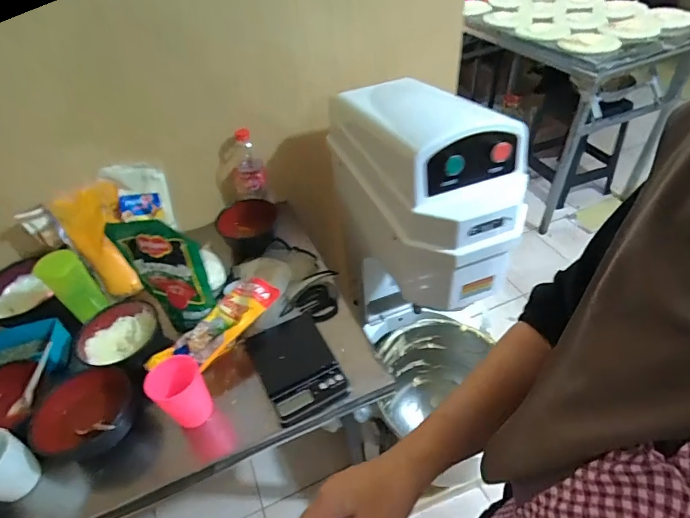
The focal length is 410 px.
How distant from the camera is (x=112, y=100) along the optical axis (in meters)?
1.092

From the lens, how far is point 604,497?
0.186 meters

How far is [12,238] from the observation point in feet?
3.004

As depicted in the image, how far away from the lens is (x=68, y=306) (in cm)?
79.1

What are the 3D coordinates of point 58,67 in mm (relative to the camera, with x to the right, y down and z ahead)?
(-627, -417, 890)

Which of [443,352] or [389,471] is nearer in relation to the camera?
[389,471]

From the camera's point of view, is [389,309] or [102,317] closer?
[102,317]

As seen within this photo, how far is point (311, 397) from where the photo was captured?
26.19 inches

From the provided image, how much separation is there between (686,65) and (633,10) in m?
0.316

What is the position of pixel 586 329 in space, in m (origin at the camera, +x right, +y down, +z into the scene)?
(0.134, 0.039, 0.225)

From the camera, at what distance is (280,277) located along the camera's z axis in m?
0.829

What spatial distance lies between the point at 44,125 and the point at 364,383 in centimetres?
94.3

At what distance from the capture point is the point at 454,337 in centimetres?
113.9

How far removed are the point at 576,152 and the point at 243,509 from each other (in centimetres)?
179.7

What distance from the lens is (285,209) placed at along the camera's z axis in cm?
109.2

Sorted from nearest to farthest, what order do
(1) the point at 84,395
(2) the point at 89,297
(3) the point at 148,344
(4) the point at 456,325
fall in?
(1) the point at 84,395, (3) the point at 148,344, (2) the point at 89,297, (4) the point at 456,325

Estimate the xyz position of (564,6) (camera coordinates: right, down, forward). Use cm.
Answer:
(98.3, -112.7, 182.0)

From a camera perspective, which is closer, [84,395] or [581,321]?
[581,321]

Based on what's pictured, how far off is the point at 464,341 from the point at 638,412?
984 millimetres

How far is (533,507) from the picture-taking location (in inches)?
8.61

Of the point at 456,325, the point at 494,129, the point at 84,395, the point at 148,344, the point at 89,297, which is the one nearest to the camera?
the point at 494,129

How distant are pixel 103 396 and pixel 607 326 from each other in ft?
2.374

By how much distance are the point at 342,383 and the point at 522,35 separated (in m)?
1.643
